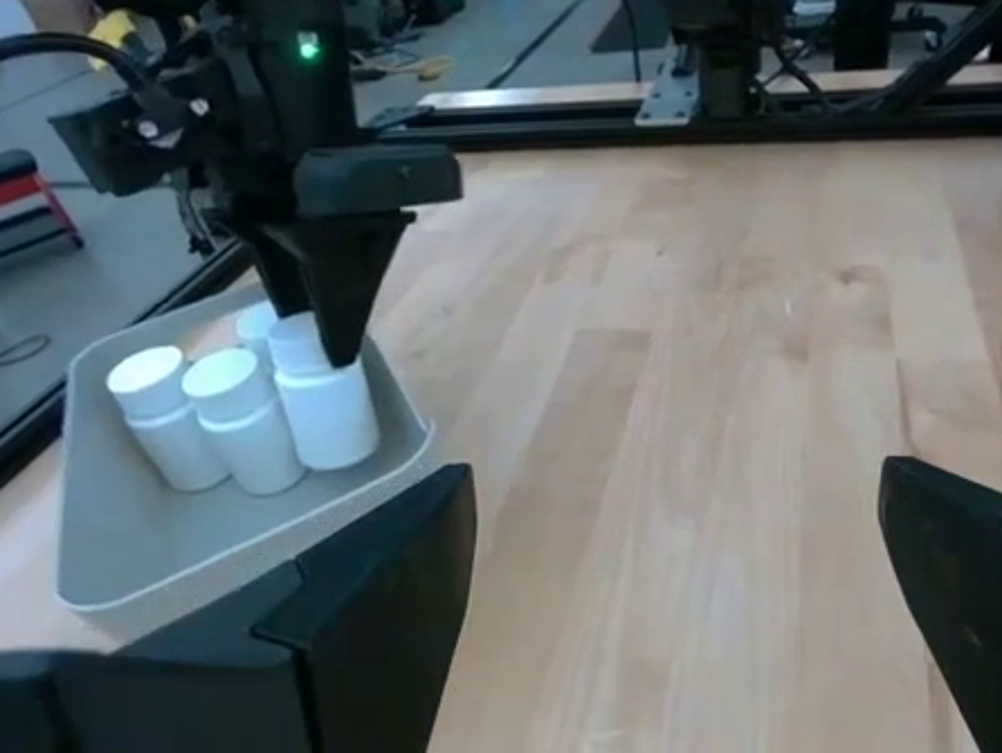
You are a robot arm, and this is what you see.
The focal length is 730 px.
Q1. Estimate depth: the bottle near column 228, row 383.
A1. Somewhere near 34.4 cm.

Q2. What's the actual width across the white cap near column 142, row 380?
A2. Approximately 3.5 cm.

